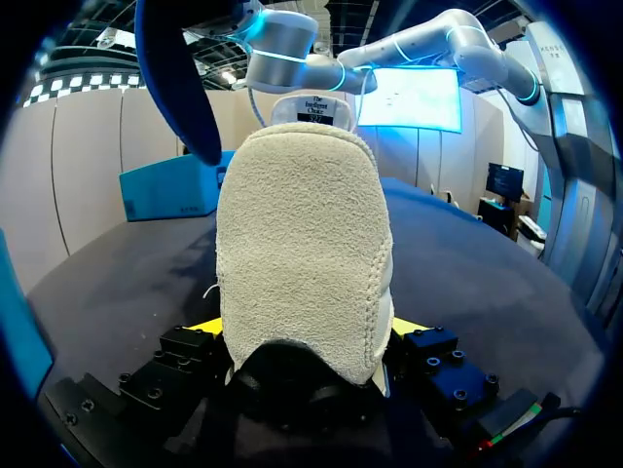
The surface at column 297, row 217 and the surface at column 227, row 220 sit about 0.03m from each other.
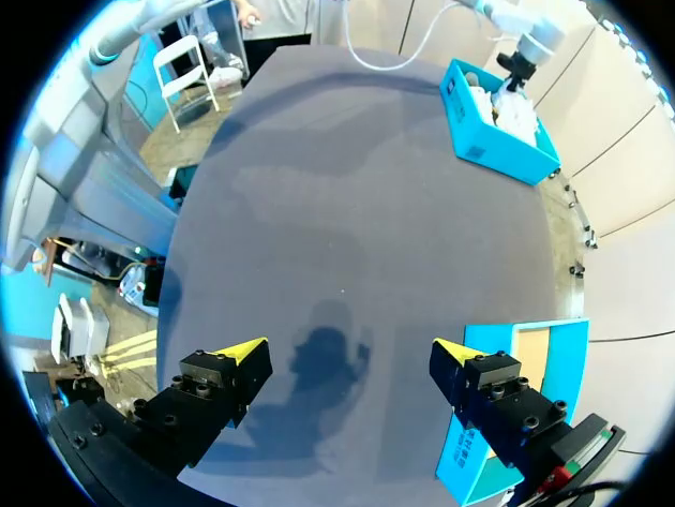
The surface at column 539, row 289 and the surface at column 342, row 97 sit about 0.74m from each other.
